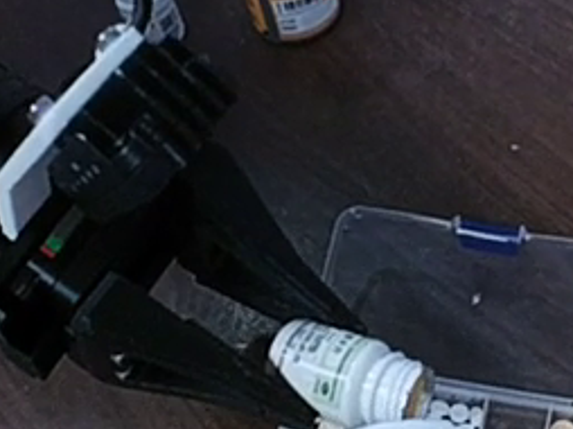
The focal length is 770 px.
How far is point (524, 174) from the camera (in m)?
0.365
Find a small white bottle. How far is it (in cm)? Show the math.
Location: (348, 373)
Edge pixels: (327, 418), (367, 339)
Size in the image = sqrt((367 - 327)**2 + (418 - 339)**2) = 89 px
Physical size ~ 2.7 cm
Distance from the camera = focal length * physical size / size in the image = 770 * 2.7 / 89 = 23.4 cm
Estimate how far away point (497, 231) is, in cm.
31.5
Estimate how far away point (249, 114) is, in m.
0.410
